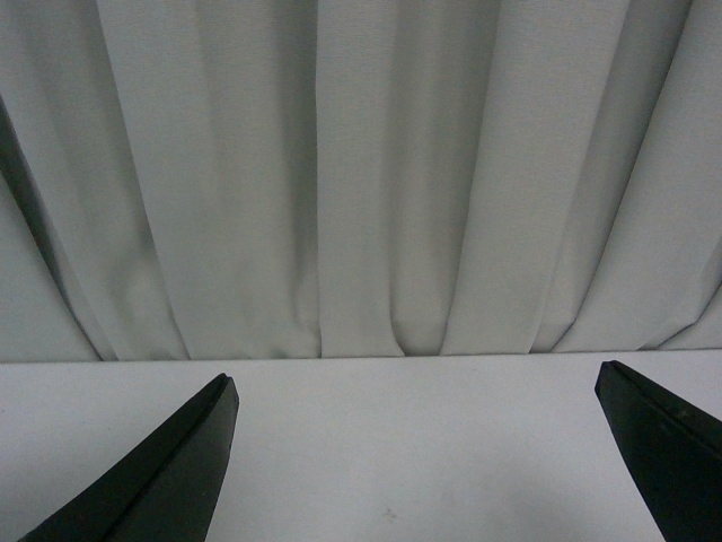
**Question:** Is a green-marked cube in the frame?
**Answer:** No.

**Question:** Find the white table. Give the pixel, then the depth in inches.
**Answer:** [373, 452], 15.2 inches

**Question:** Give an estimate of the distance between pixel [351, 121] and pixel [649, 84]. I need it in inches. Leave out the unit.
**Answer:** 8.7

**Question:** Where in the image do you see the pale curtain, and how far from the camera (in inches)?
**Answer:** [362, 169], 13.4 inches

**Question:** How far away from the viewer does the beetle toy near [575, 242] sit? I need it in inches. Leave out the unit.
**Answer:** Not in the image.

